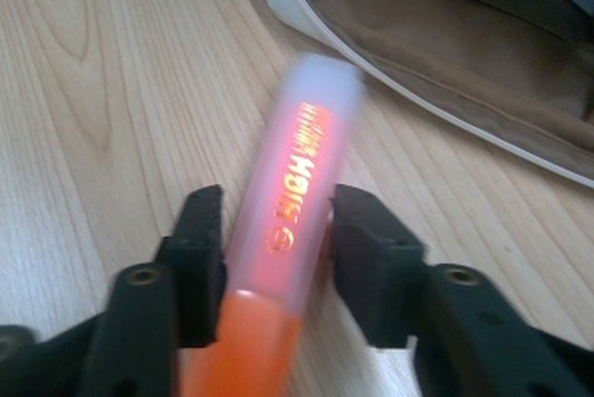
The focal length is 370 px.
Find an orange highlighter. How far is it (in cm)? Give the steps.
Pixel: (294, 195)
Opposite edges: (238, 221), (320, 248)
Size in pixels = √((320 - 238)² + (248 - 221)²) = 86 px
Actual size ≈ 2.1 cm
Depth = focal length · actual size / size in pixels = 370 · 2.1 / 86 = 9.0 cm
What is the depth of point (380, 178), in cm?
12.0
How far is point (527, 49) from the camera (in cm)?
12.7
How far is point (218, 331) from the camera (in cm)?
7.9
